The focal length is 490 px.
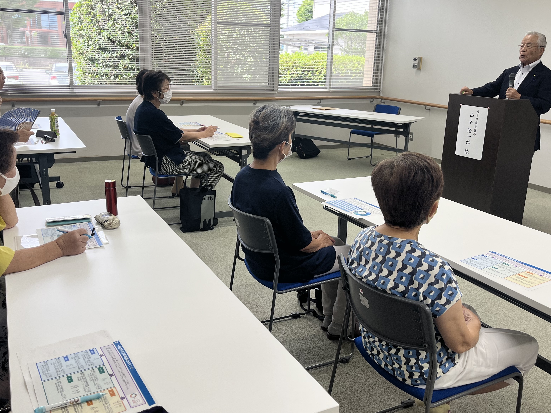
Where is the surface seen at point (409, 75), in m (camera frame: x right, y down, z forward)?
(2.15, -2.10, 7.88)

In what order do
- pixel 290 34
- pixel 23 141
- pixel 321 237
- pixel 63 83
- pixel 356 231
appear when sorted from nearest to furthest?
1. pixel 321 237
2. pixel 23 141
3. pixel 356 231
4. pixel 63 83
5. pixel 290 34

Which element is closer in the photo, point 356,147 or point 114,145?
point 114,145

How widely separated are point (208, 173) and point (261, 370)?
3.28 metres

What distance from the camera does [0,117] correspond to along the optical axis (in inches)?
189

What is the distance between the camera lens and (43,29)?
20.5 ft

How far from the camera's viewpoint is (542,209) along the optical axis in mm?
5302

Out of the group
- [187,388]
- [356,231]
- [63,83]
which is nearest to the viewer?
[187,388]

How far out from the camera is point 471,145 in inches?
168

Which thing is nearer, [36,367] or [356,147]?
[36,367]

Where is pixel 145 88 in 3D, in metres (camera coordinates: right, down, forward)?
(-1.12, -1.02, 4.26)

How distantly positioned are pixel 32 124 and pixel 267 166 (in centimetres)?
300

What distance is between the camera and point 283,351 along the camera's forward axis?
52.3 inches

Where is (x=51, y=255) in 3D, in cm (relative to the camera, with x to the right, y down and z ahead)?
(-81, 18, 180)

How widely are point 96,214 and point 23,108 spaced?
3633 millimetres

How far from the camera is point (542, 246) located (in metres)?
2.11

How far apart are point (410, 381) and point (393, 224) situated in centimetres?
53

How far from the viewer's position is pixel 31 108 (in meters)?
5.03

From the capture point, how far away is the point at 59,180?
5.63 meters

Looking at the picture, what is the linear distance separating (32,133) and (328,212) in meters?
2.85

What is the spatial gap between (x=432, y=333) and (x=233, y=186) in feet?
4.14

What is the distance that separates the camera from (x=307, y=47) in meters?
7.90

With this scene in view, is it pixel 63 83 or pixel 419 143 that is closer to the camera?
pixel 63 83
